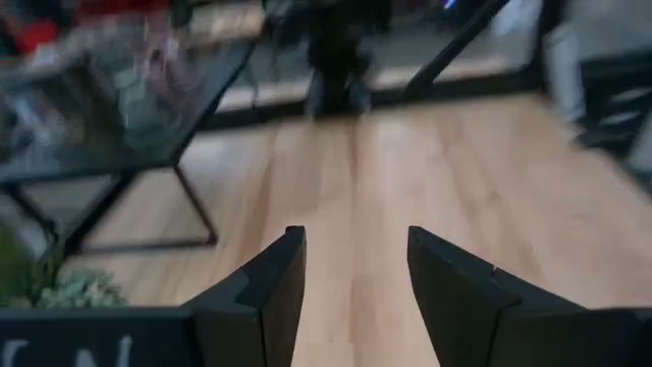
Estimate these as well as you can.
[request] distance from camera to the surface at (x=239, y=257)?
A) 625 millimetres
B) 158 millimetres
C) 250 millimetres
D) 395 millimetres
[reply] D)
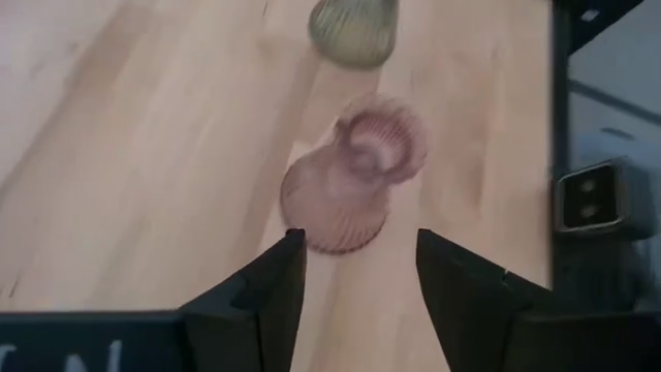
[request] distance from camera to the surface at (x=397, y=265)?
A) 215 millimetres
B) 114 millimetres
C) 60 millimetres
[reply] A)
